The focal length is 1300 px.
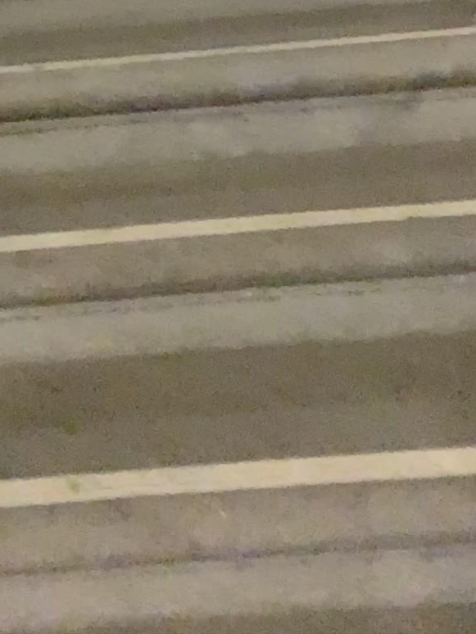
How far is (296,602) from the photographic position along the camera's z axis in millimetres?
1349

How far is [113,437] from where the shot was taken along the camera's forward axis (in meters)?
1.41

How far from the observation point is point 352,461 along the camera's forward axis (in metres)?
1.30

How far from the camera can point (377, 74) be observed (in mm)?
1780

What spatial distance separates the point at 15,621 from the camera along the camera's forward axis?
53.5 inches

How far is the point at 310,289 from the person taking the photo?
155 centimetres

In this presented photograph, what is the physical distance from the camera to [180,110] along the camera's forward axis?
1799 mm

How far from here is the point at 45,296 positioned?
157cm

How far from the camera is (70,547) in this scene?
132cm
